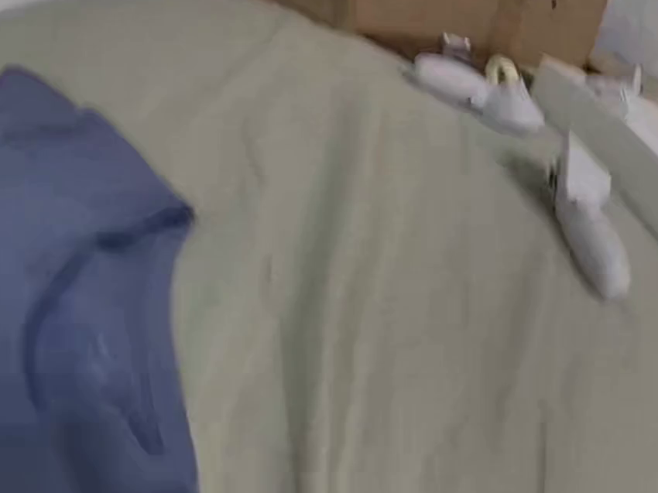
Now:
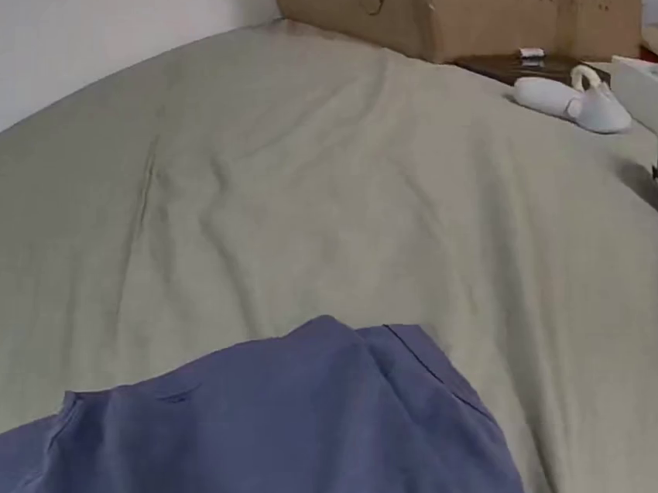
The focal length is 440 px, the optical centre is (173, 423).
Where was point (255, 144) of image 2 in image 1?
[105, 90]
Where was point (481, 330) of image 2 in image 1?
[267, 310]
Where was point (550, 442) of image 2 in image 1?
[317, 448]
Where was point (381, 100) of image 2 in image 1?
[260, 57]
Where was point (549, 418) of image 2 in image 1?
[323, 420]
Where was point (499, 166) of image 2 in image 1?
[362, 136]
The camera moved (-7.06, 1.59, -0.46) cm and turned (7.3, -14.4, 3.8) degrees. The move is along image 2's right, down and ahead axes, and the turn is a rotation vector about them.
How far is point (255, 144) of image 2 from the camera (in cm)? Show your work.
In image 1: (105, 90)
Lens distortion: too large to triangulate
Depth ≈ 35.7 cm
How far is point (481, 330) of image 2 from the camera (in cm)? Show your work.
In image 1: (267, 310)
Lens distortion: too large to triangulate
Depth ≈ 18.7 cm
